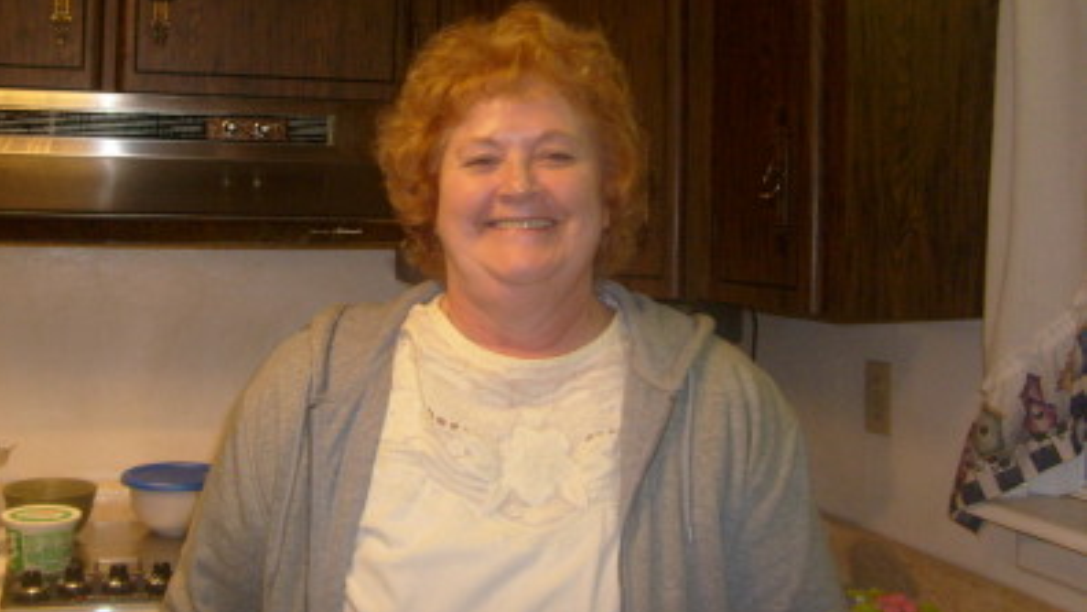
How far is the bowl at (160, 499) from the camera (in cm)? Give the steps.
Opposite edges: (120, 477), (206, 477)
True size: about 15.1 cm
Apparent size = 206 - 120 = 86 px
Focal length: about 1250 px
Depth = focal length * true size / apparent size = 1250 * 15.1 / 86 = 219.5 cm
